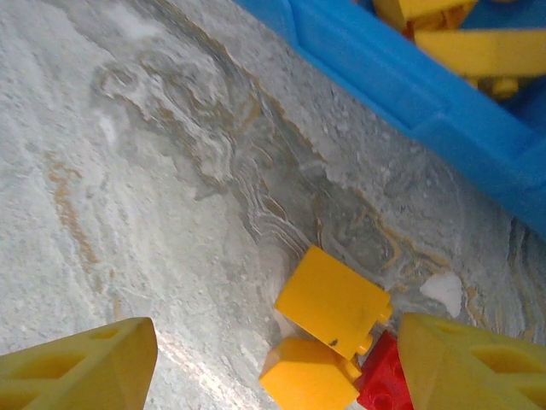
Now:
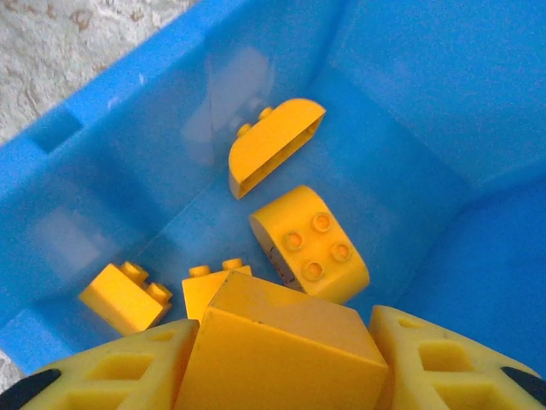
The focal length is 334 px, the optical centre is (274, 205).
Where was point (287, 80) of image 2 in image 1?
out of view
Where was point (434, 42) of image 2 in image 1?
out of view
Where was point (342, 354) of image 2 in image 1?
moved
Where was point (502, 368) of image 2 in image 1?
on the gripper
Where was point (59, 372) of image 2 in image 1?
on the gripper
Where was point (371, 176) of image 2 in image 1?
out of view
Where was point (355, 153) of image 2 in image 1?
out of view
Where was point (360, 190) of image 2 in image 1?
out of view
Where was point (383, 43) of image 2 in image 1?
out of view
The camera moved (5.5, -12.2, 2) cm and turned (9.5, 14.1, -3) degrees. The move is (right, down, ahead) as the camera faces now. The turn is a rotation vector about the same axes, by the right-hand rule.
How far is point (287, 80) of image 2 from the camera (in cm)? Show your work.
In image 1: out of view, so can't triangulate
Depth ≈ 17.8 cm
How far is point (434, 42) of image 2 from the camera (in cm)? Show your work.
In image 1: out of view, so can't triangulate
Depth ≈ 16.2 cm
